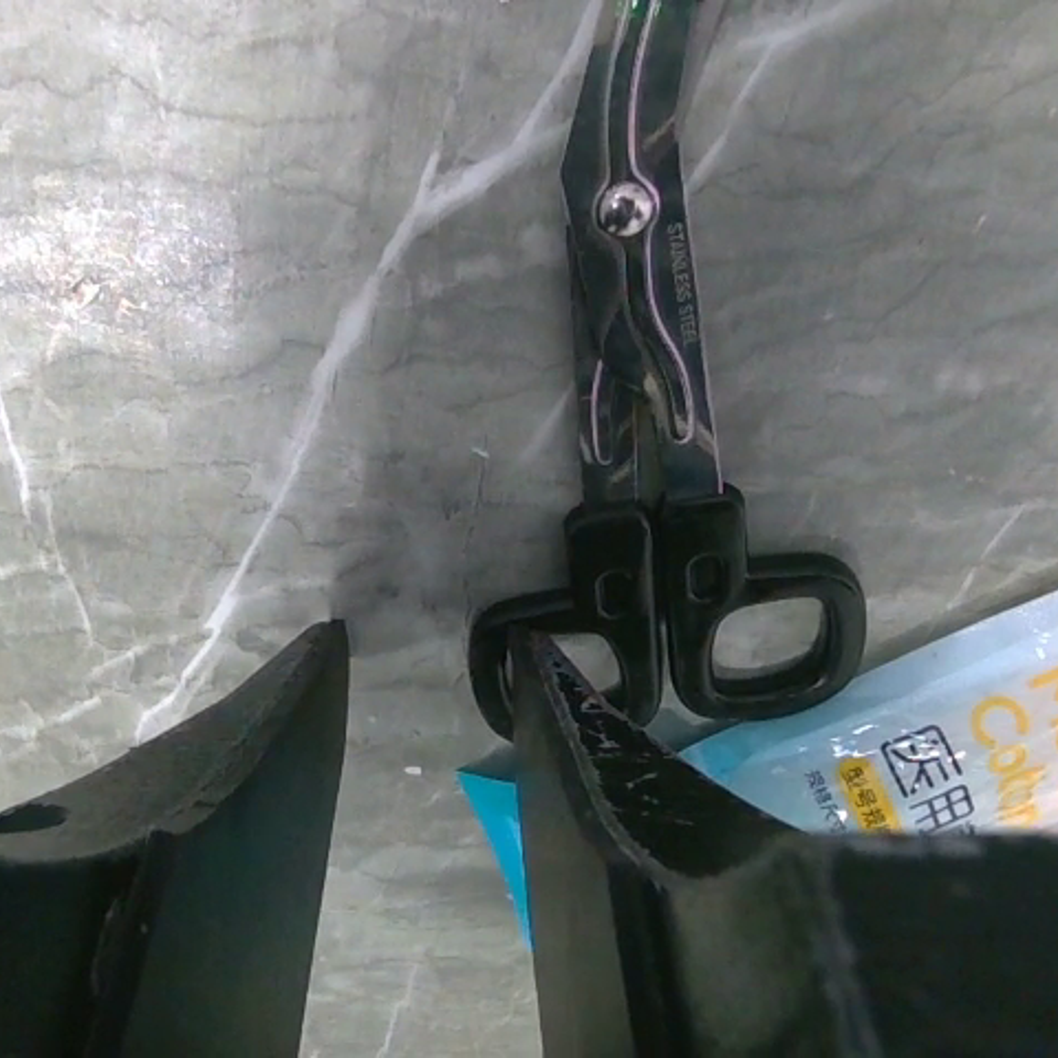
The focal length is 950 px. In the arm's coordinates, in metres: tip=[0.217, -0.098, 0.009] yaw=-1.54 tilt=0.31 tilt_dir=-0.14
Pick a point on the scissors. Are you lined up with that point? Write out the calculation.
Scissors: pixel (666, 574)
Spot straight below the gripper: (427, 627)
Error right in the image ≈ 0.036 m
Error up in the image ≈ 0.014 m
Image right, in the arm's axes = (cos(yaw), sin(yaw)) = (cos(-1.54), sin(-1.54)) = (0.031, -1.000)
Image up, in the arm's axes = (-sin(yaw), cos(yaw)) = (1.000, 0.031)
Move = error right · image right + error up · image up = 0.036 · (0.031, -1.000) + 0.014 · (1.000, 0.031) = (0.015, -0.036) m
Target = tip + move = (0.217, -0.098) + (0.015, -0.036) = (0.232, -0.134) m
Length of the move = √(0.015² + (-0.036)²) = 0.039 m
Lined up (within 0.02 m)? 0.039 ≥ 0.02, so no
